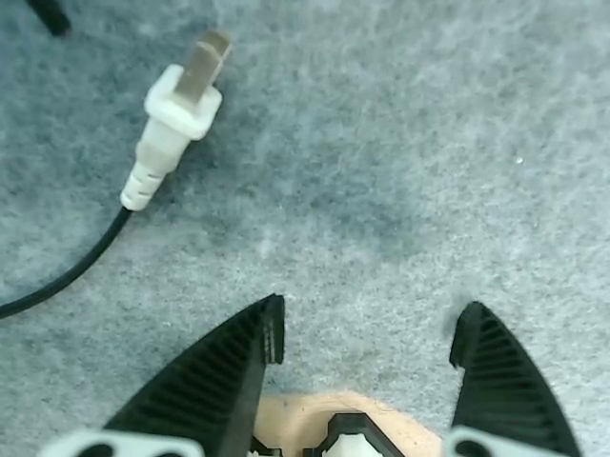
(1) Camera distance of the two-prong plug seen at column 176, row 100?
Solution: 9.5 centimeters.
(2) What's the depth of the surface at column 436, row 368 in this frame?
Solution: 15.7 centimeters.
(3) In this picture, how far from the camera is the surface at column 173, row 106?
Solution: 9.4 centimeters.
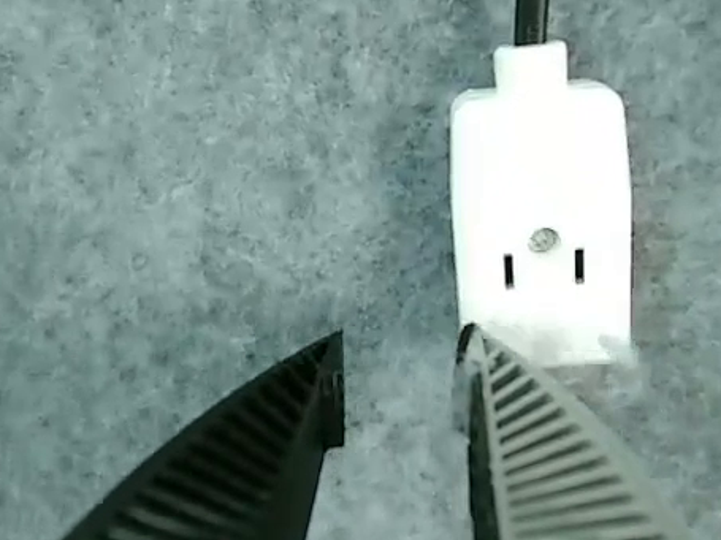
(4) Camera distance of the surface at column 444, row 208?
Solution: 13.9 centimeters.
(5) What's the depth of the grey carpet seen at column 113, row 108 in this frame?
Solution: 13.9 centimeters.
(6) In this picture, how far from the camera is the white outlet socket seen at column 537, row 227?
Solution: 12.3 centimeters.
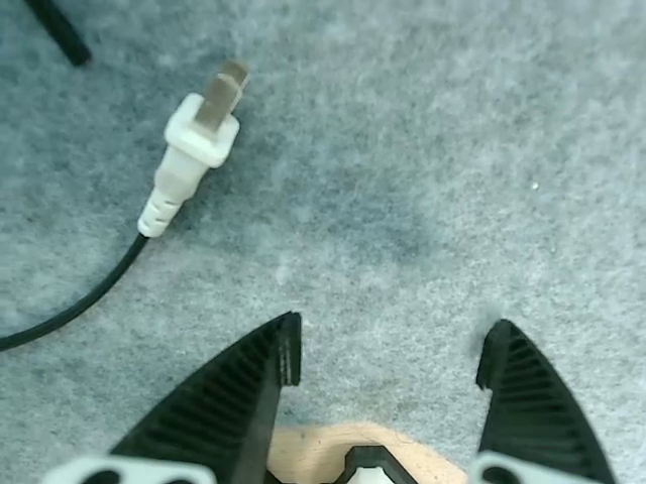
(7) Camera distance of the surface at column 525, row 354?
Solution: 10.7 centimeters.
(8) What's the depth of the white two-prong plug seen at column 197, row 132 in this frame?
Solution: 10.2 centimeters.
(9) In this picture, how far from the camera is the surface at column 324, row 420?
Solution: 17.0 centimeters.
